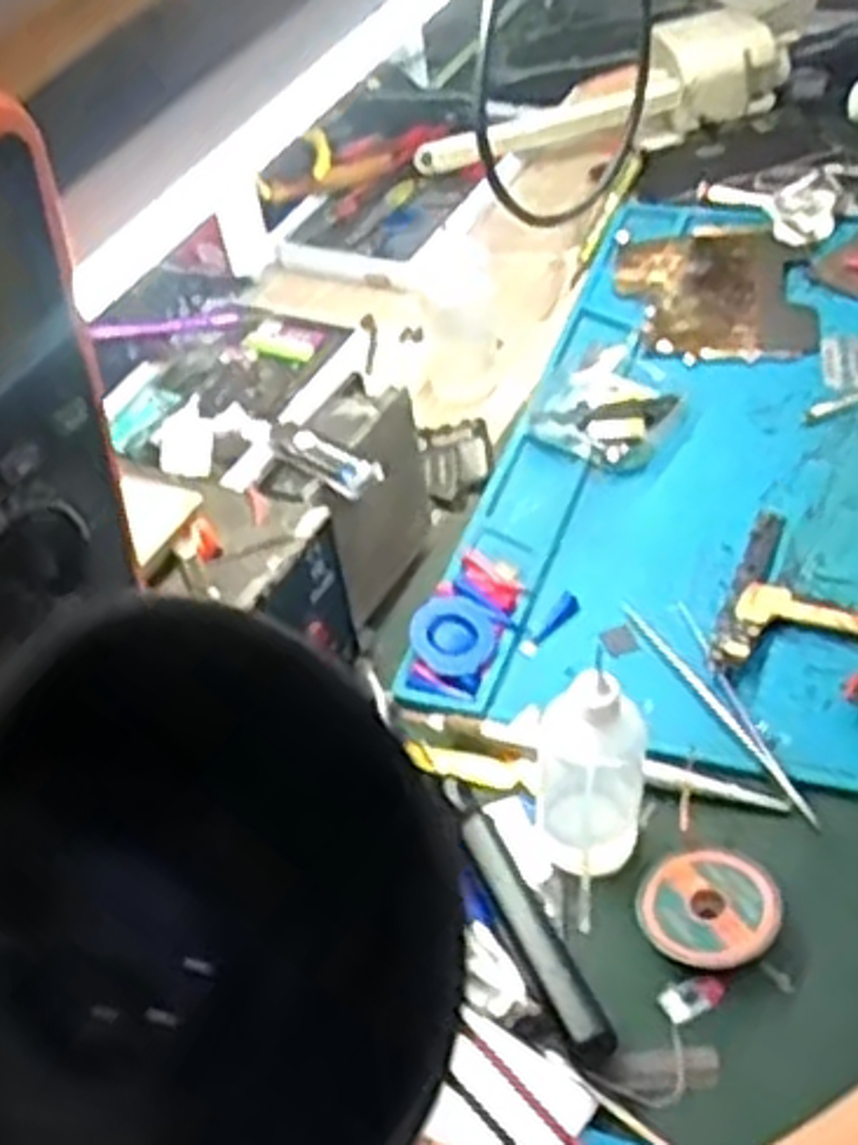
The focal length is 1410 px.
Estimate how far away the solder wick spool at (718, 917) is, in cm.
46.7
